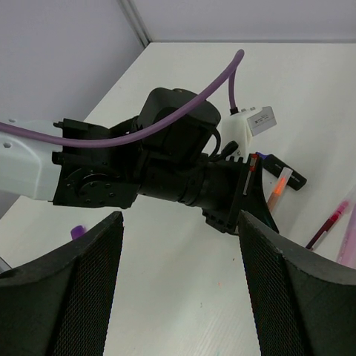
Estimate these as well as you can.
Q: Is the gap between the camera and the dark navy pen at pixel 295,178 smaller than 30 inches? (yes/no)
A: Yes
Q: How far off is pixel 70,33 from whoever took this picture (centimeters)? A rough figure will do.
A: 74 centimeters
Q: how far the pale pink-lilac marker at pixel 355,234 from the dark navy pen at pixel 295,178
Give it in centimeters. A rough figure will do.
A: 11 centimeters
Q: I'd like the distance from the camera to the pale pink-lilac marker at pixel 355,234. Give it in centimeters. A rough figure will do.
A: 36 centimeters
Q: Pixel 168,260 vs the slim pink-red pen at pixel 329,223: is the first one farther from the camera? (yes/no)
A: Yes
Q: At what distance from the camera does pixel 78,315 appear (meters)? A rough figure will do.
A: 0.09 meters
